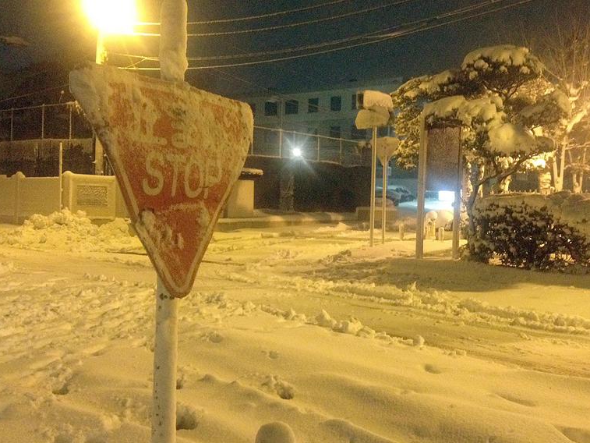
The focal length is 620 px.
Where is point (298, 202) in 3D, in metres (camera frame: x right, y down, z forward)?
(0.19, -1.14, 37.14)

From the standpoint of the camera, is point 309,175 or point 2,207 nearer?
point 2,207

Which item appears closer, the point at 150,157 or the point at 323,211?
the point at 150,157

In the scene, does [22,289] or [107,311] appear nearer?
[107,311]

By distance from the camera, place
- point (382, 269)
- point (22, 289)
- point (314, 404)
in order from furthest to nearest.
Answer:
point (382, 269) → point (22, 289) → point (314, 404)

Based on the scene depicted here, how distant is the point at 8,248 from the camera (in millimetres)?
17826

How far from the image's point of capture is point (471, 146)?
50.8ft

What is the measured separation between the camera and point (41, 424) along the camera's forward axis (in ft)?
13.9

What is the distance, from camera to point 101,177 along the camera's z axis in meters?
24.5

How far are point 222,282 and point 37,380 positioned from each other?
20.4 ft

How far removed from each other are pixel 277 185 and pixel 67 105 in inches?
472

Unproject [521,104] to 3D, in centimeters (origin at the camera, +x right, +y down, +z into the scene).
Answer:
(627, -323, 1701)

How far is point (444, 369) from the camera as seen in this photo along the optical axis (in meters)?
5.86

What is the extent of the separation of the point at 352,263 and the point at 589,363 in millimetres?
7700

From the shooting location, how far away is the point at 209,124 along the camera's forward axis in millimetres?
2741

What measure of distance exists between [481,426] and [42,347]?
4386mm

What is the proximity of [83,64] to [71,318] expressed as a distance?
5953 millimetres

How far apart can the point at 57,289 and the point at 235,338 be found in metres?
4.46

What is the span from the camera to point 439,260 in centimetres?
1271

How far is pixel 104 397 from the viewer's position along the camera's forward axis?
4768mm

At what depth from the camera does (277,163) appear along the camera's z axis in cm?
3601

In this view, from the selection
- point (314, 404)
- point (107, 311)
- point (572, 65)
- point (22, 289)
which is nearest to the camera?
point (314, 404)

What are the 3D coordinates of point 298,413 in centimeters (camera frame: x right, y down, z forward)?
(2, 139, 449)
